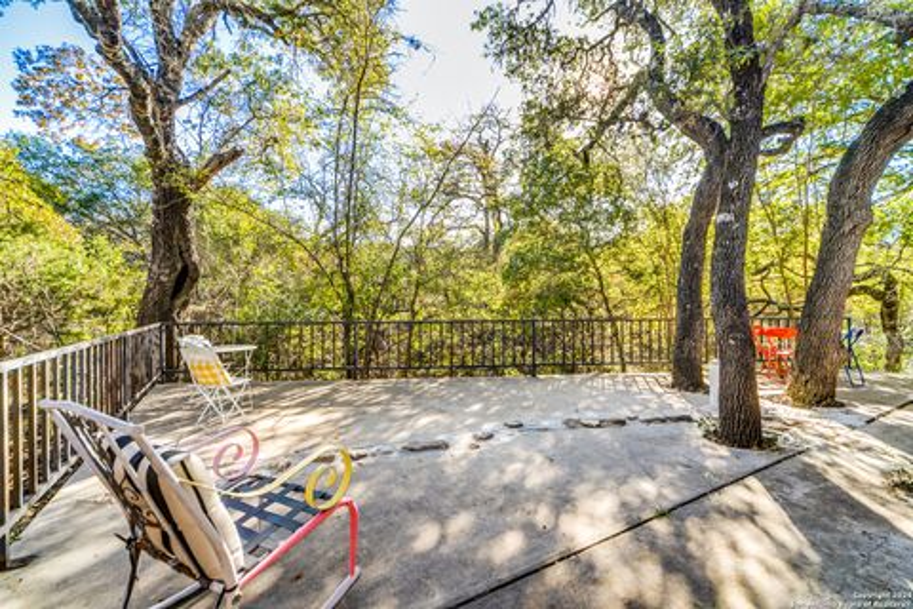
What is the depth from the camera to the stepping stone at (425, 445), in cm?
318.6
